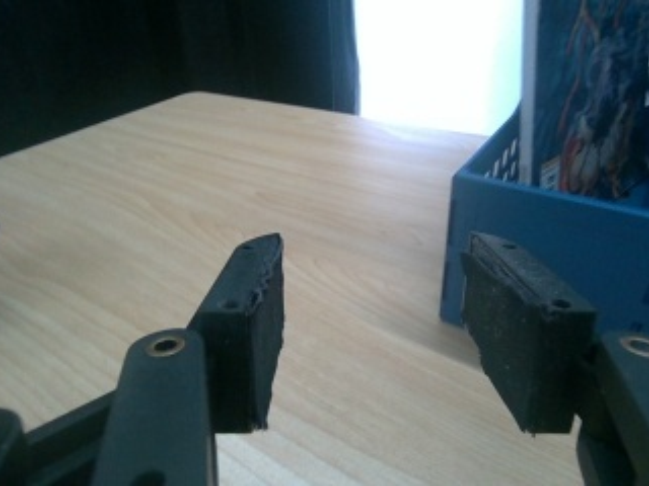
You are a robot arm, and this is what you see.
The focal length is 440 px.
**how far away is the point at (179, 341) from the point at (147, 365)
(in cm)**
That's roughly 0.7 cm.

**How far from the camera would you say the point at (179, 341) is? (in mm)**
I'd estimate 69 mm.

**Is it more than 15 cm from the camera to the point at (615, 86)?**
yes

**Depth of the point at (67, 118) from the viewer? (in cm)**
That's 122.4 cm.

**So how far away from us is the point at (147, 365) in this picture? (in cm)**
The depth is 6.3 cm.

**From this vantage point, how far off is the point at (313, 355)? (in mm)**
It's roughly 230 mm from the lens.

